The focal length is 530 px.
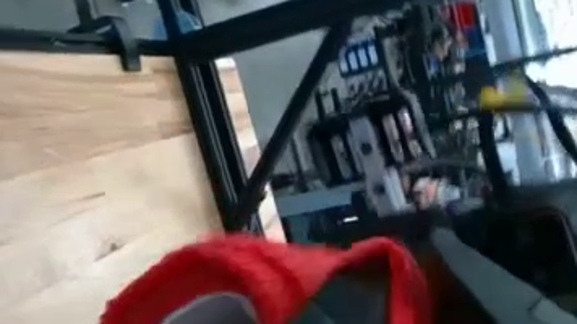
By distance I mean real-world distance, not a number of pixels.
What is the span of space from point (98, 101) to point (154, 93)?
0.10 metres

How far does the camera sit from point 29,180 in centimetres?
43.7

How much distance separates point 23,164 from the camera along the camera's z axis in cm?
43.4

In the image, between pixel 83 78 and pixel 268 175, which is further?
pixel 268 175

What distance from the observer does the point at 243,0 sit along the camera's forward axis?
2898mm

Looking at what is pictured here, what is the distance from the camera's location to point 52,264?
1.432 ft

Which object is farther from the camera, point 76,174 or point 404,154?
point 76,174

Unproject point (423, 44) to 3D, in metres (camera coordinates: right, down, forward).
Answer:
(0.634, -0.549, 2.412)

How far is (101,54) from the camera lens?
55.3 centimetres

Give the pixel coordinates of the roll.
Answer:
(248, 310)

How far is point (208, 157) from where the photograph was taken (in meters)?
0.70

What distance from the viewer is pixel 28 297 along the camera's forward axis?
1.343 ft

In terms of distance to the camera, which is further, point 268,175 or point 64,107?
point 268,175

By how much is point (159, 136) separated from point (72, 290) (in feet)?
0.71

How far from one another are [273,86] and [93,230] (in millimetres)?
2632

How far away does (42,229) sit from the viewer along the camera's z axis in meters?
0.44

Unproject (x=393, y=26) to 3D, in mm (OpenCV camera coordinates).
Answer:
(449, -577, 2220)

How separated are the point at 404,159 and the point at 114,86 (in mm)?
391
